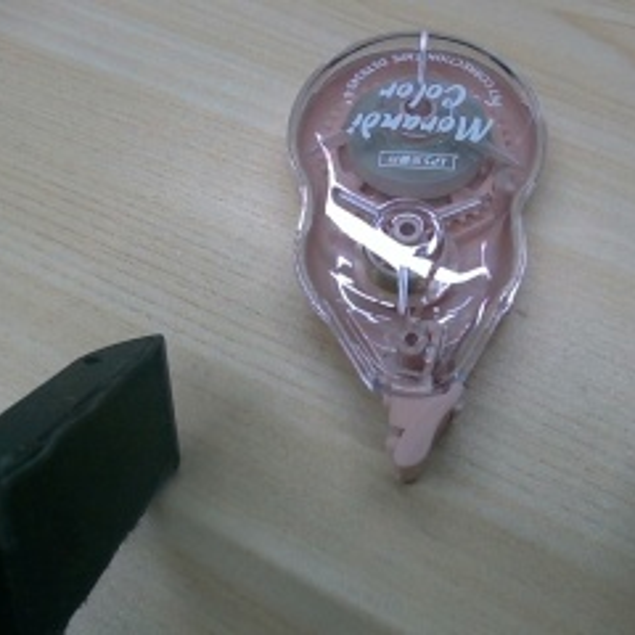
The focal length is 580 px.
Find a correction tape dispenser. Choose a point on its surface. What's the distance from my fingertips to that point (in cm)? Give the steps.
Where the fingertips would meet: at (446, 350), depth ≈ 11.2 cm
Correction tape dispenser: at (416, 123), depth ≈ 11.2 cm
Forward = object depth − fingertip depth = 11.2 − 11.2 = 0.0 cm
Right of the fingertips ≈ -0.6 cm
Down from the fingertips ≈ -4.4 cm
Total distance = √(forward² + right² + down²) = √(0.0² + (-0.6)² + (-4.4)²) = 4.4 cm
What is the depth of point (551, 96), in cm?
13.7
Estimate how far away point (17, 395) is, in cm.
10.4
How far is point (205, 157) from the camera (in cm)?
12.9
